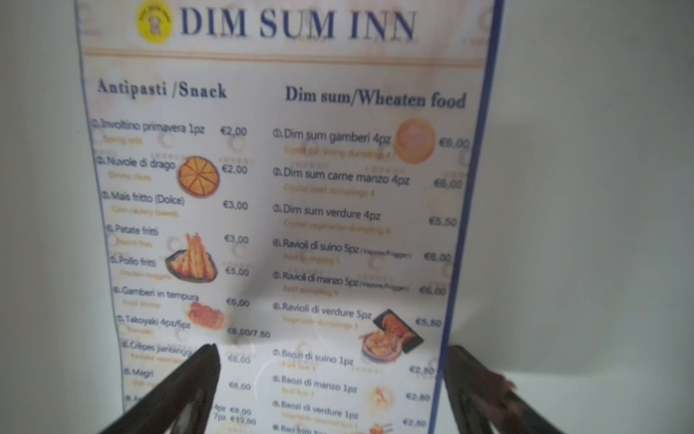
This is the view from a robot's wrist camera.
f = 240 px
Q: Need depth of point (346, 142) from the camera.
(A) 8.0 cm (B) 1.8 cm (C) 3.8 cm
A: A
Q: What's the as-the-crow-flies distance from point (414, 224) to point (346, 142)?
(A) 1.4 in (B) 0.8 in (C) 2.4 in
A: A
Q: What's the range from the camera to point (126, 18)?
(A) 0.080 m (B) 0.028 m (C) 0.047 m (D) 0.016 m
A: A
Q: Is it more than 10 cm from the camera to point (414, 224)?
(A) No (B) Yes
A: A
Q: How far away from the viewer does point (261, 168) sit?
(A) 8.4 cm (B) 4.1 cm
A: A
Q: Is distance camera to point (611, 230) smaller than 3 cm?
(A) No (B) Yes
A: A
